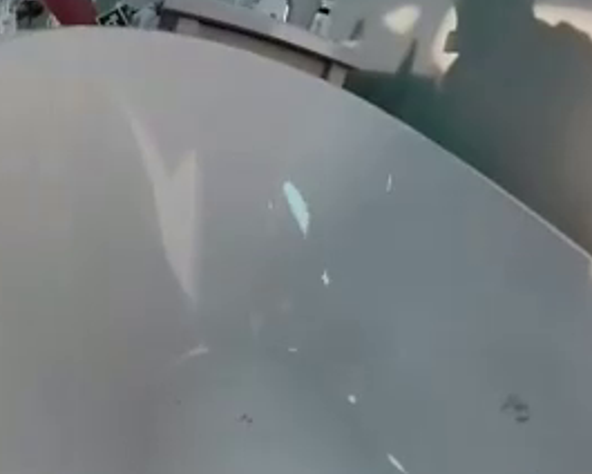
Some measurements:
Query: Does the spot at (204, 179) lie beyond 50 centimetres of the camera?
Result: yes
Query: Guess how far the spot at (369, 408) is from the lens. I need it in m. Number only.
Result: 0.518
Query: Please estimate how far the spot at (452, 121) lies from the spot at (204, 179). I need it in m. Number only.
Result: 0.639
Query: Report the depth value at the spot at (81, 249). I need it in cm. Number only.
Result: 43.3
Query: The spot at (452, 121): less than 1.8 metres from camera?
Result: yes
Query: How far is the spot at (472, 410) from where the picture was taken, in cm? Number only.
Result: 40.7
